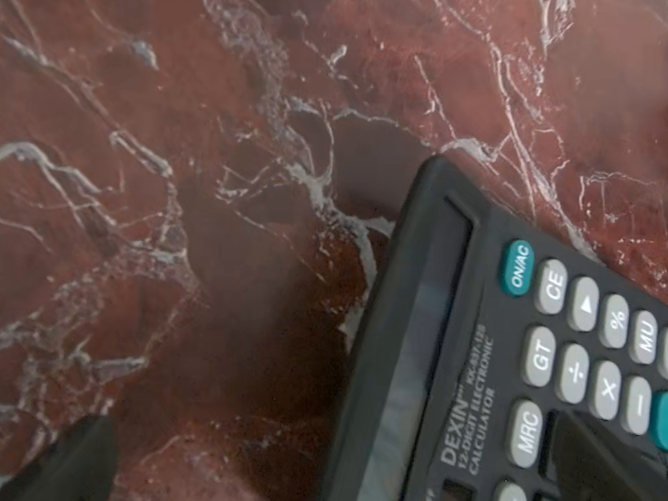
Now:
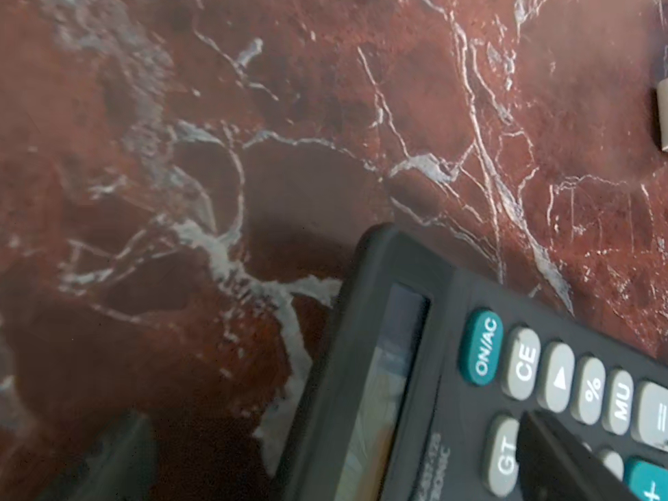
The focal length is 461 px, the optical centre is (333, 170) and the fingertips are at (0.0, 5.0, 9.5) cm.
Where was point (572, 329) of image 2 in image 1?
[598, 271]
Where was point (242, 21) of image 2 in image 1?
[333, 34]
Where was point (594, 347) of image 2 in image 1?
[619, 289]
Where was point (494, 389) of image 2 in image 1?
[528, 303]
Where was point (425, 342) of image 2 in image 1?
[469, 257]
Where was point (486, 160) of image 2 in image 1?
[521, 149]
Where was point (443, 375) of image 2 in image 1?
[485, 283]
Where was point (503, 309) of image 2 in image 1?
[535, 243]
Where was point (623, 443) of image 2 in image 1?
[649, 374]
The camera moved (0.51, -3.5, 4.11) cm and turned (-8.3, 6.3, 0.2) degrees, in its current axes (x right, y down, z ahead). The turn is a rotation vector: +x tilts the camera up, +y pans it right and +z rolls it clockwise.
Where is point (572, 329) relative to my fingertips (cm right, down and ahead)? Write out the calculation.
In image 1: (598, 271)
Lens distortion: small
Without the rotation = (598, 271) rotated by (8.3, -6.3, -0.2) degrees = (530, 198)
Disparity in y = 198 − 329 = -131 px
Pixels from centre = 198 − 170 = 28 px
Depth = (focal length × move down − pixels from centre × move ahead) ÷ disparity = (461 × (-3.5) − 28 × 4.11) ÷ (-131) = (-1613.5 − 115.08) ÷ (-131) = -1728.58 ÷ (-131) = 13.2 cm
Right of the camera ≈ 6.9 cm
Down from the camera ≈ 4.2 cm
From the fingertips = (right, down, depth) − fingertips = (6.9, 4.2, 13.2) − (0.0, 5.0, 9.5) = (6.9, -0.8, 3.7) cm
Between the fingers? no
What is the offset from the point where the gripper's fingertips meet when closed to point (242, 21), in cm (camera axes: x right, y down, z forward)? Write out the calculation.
In image 1: (333, 34)
Lens distortion: small
Without the rotation = (333, 34) rotated by (8.3, -6.3, -0.2) degrees = (280, -44)
Disparity in y = -44 − 21 = -65 px
Pixels from centre = -44 − 170 = -214 px
Depth = (focal length × move down − pixels from centre × move ahead) ÷ disparity = (461 × (-3.5) − (-214) × 4.11) ÷ (-65) = (-1613.5 − (-879.54)) ÷ (-65) = -733.96 ÷ (-65) = 11.3 cm
Right of the camera ≈ -2.2 cm
Down from the camera ≈ -3.4 cm
From the fingertips = (right, down, depth) − fingertips = (-2.2, -3.4, 11.3) − (0.0, 5.0, 9.5) = (-2.2, -8.4, 1.8) cm
Between the fingers? no
